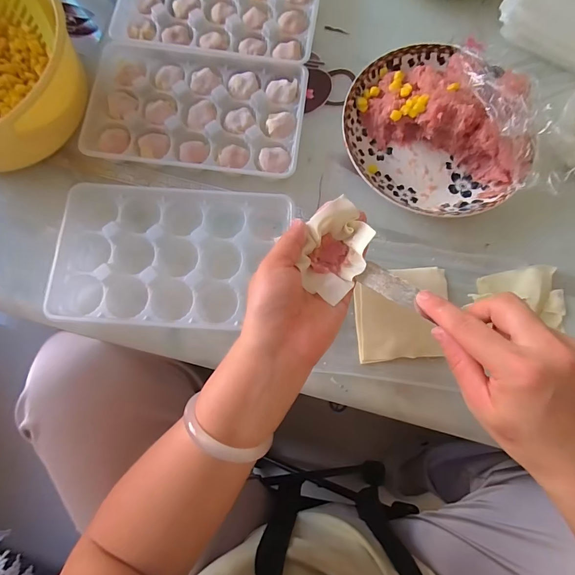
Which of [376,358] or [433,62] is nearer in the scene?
[376,358]

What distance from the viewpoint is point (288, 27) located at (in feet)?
1.286

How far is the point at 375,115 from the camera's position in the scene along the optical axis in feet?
1.211

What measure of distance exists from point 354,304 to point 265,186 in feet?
0.517

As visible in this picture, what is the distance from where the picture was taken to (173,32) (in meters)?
0.386

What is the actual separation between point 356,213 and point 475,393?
15.5 centimetres

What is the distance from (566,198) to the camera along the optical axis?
1.178 ft

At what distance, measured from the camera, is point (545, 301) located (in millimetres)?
342

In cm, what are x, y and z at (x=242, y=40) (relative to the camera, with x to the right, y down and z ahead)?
(-5.2, -28.5, 39.4)

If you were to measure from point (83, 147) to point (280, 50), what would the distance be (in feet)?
0.785

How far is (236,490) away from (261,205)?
0.840 ft

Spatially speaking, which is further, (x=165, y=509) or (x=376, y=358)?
(x=376, y=358)

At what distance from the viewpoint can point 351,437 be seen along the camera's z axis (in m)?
0.725

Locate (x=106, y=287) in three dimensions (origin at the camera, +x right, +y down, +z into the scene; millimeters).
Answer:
(-175, 0, 330)

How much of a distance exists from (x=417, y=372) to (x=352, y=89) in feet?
0.984

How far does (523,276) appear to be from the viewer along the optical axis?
0.341 m

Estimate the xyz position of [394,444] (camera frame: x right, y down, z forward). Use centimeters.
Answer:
(22.0, 32.1, 69.9)

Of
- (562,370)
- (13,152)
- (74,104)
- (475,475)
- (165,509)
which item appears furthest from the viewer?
(475,475)

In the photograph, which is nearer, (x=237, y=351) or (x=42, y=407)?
(x=237, y=351)

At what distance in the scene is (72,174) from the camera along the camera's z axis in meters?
0.375

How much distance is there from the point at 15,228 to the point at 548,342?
19.38 inches

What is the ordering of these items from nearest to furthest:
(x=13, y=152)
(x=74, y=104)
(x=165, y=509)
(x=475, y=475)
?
(x=165, y=509) → (x=13, y=152) → (x=74, y=104) → (x=475, y=475)

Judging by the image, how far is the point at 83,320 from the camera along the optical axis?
0.316m
